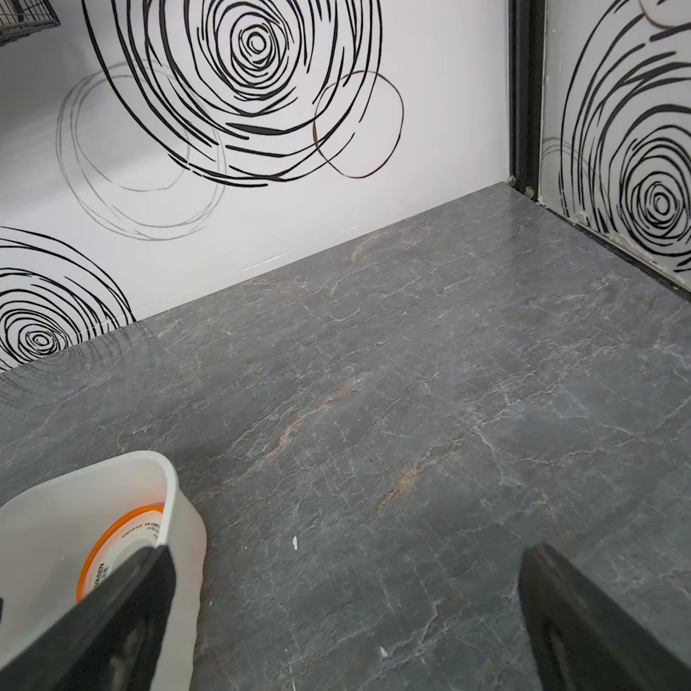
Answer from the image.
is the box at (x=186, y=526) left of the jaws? Yes
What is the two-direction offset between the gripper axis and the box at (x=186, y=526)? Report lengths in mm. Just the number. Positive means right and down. (-101, 116)
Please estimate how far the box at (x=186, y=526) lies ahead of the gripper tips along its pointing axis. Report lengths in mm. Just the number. 107
